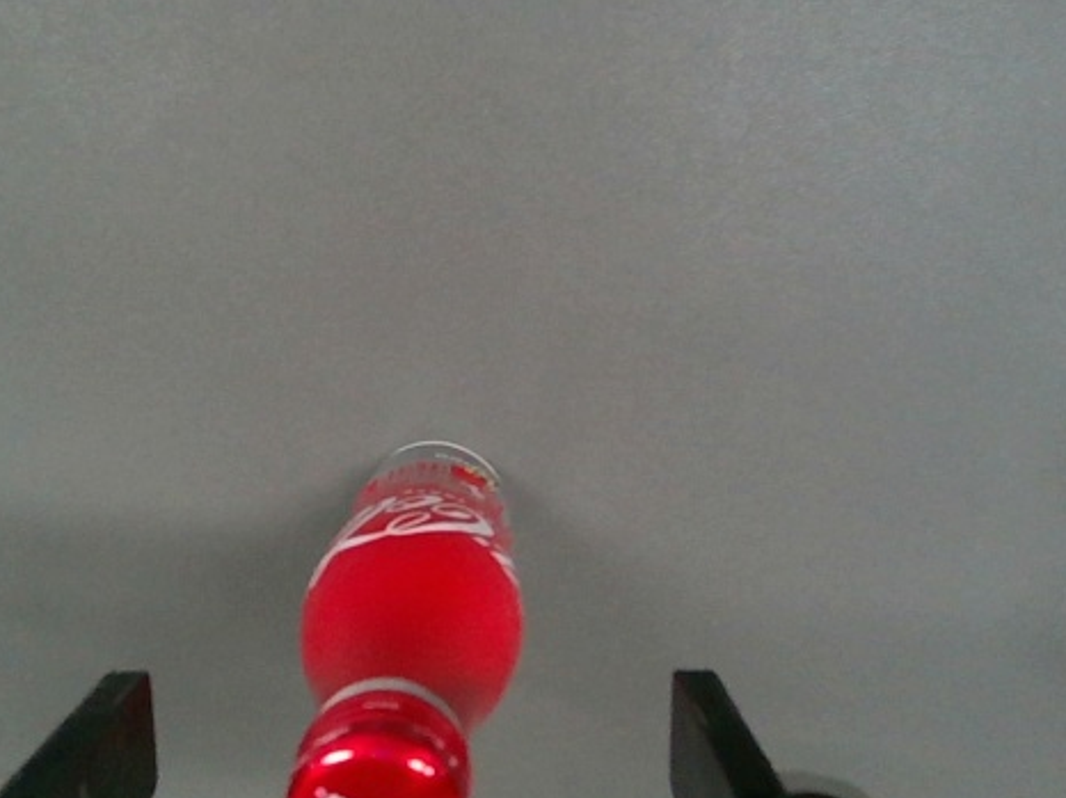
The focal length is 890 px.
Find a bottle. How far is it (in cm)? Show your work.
Location: (410, 618)
Edges: (305, 664), (510, 683)
Size in the image = sqrt((510 - 305)^2 + (683 - 664)^2) = 206 px
True size: about 4.6 cm
Depth = focal length * true size / size in the image = 890 * 4.6 / 206 = 19.9 cm
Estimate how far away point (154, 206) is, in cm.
30.2
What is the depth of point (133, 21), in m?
0.30
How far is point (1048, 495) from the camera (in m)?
0.32
